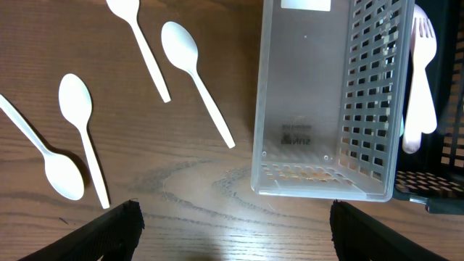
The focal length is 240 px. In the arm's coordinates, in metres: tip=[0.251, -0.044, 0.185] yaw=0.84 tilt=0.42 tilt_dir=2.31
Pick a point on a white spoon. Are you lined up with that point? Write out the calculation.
White spoon: pixel (179, 46)
Where the gripper would land: (225, 151)
Offset right in the picture ≈ -0.056 m
Offset up in the picture ≈ 0.126 m
Picture right, in the arm's axes = (cos(yaw), sin(yaw)) = (cos(0.84), sin(0.84)) = (0.667, 0.745)
Picture up, in the arm's axes = (-sin(yaw), cos(yaw)) = (-0.745, 0.667)
Move = offset right × picture right + offset up × picture up = -0.056 × (0.667, 0.745) + 0.126 × (-0.745, 0.667) = (-0.131, 0.042) m
New position = tip + move = (0.251, -0.044) + (-0.131, 0.042) = (0.120, -0.002) m
Length of the move = √((-0.131)² + 0.042²) = 0.138 m
Lined up (within 0.02 m)? 0.138 ≥ 0.02, so no
